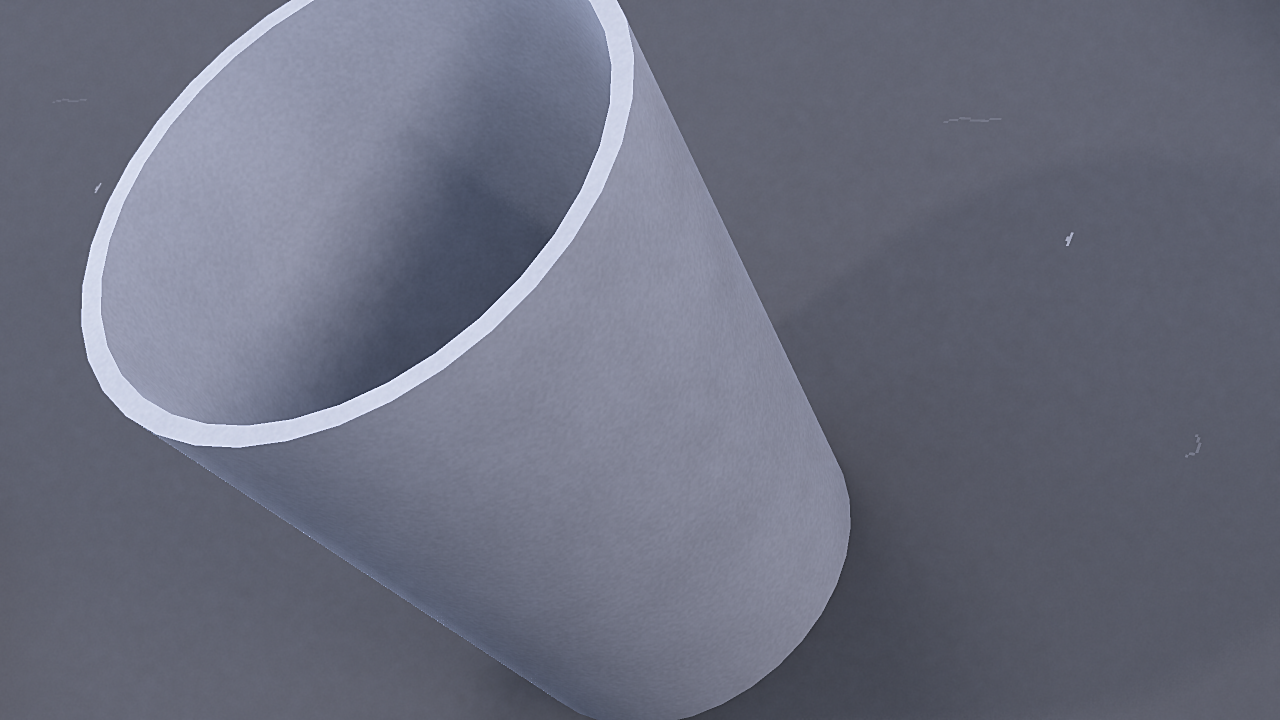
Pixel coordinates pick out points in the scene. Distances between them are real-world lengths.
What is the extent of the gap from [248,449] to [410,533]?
26 mm

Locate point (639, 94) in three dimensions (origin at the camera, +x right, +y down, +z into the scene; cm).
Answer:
(0.0, -3.1, 28.5)

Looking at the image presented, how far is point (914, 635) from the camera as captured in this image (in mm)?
335

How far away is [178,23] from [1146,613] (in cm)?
27.3

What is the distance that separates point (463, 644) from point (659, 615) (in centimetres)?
6.0

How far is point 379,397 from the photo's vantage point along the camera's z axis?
27.2 centimetres

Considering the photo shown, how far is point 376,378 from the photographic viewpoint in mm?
351

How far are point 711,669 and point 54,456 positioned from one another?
16.4 cm

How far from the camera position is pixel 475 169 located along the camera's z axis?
1.128 ft

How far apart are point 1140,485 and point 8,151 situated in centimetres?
27.9

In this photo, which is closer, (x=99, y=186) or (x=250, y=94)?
(x=250, y=94)

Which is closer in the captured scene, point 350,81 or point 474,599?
point 474,599

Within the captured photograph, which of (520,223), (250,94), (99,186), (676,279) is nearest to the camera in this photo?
(676,279)

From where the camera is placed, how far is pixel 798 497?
33.2 centimetres

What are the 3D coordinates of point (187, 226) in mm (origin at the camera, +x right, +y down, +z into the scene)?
(-61, -18, 325)

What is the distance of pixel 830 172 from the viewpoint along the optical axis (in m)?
0.396

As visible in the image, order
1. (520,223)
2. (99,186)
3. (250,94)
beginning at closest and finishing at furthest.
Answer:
1. (250,94)
2. (520,223)
3. (99,186)

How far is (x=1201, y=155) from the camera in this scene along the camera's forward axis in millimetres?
361

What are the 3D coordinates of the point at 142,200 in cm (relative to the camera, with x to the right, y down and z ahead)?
(-6.6, -2.1, 32.0)

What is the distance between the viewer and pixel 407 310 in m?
0.352

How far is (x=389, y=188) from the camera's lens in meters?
0.343

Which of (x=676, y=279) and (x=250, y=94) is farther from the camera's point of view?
(x=250, y=94)

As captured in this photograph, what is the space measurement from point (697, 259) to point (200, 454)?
0.212 ft
